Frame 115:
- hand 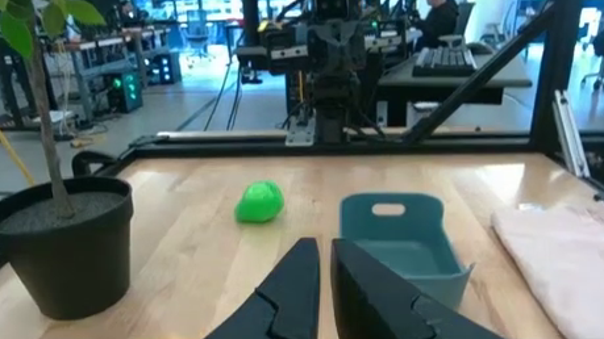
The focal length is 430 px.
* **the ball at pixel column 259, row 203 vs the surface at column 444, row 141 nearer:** The ball at pixel column 259, row 203
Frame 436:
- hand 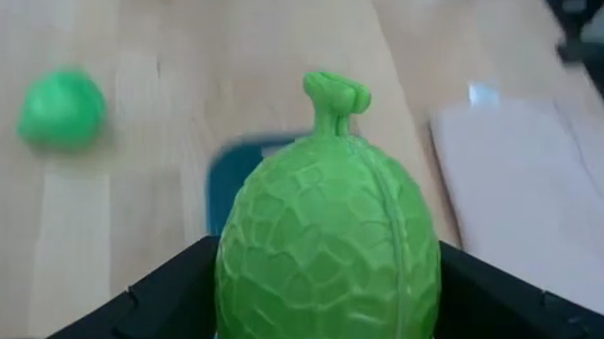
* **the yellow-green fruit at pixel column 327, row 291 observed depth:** 73 millimeters
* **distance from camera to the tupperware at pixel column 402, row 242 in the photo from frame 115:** 451 millimeters
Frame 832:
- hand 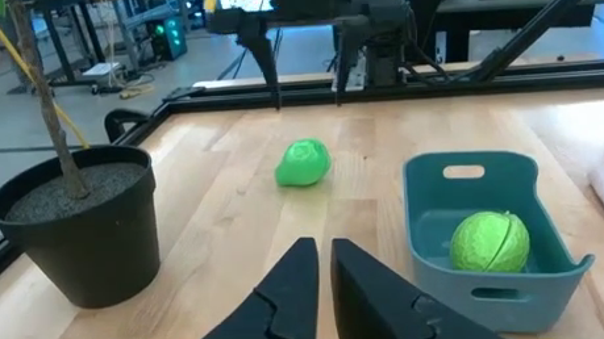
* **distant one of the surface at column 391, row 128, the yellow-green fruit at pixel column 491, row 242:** The surface at column 391, row 128
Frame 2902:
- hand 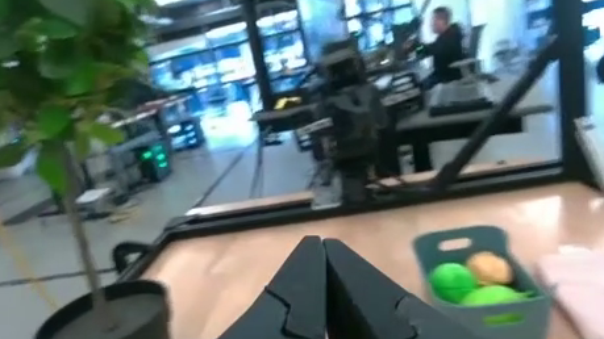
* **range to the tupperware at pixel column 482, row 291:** 388 millimeters
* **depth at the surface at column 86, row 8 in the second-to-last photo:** 3923 millimeters
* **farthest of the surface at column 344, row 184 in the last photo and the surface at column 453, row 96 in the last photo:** The surface at column 453, row 96 in the last photo
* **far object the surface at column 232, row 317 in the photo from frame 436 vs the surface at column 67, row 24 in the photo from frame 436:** The surface at column 67, row 24 in the photo from frame 436
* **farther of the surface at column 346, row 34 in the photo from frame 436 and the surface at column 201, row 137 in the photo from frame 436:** The surface at column 346, row 34 in the photo from frame 436
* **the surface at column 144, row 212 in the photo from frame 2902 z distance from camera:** 3581 millimeters
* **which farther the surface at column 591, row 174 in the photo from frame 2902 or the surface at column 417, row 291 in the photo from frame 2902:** The surface at column 591, row 174 in the photo from frame 2902
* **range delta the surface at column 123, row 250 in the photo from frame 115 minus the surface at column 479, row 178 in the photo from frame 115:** -249 millimeters
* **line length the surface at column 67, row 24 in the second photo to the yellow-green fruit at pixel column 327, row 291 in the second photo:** 366 millimeters
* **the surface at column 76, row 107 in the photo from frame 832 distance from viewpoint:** 3403 millimeters
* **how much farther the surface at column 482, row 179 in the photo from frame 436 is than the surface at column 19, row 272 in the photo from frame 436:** 61 millimeters
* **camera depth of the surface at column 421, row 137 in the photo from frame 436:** 338 millimeters
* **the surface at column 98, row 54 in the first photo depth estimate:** 4176 millimeters
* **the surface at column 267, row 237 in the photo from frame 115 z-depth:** 488 millimeters
